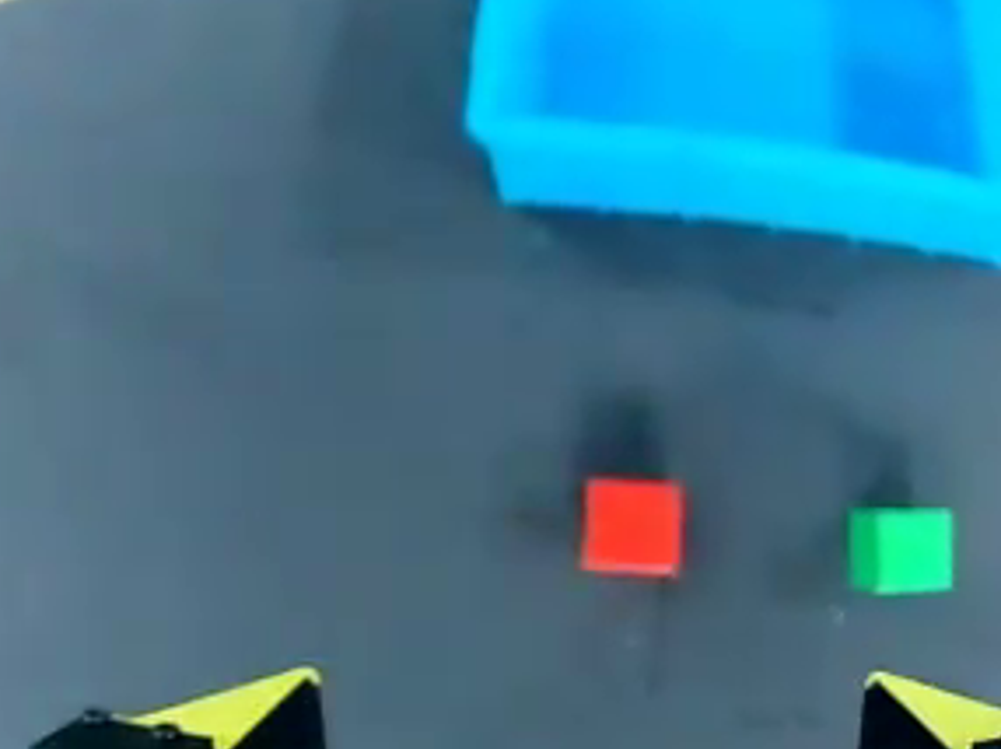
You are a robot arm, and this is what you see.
1. If a scanner moves across this frame right to left, which of the green cube at (897, 544) or the red cube at (635, 519) gets scanned earlier?
(A) the red cube
(B) the green cube
(B)
2. If you subtract the horizontal image position of the red cube at (635, 519) from that of the green cube at (897, 544), measured from the left edge, is the result positive?
(A) no
(B) yes
(B)
